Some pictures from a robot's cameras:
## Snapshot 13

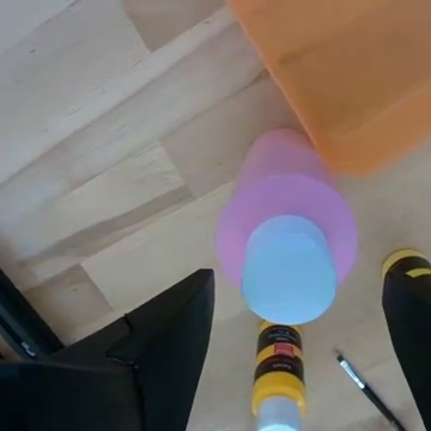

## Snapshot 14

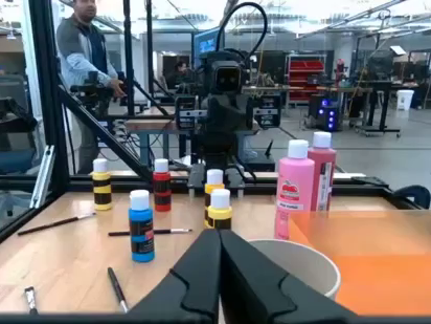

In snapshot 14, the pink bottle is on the right.
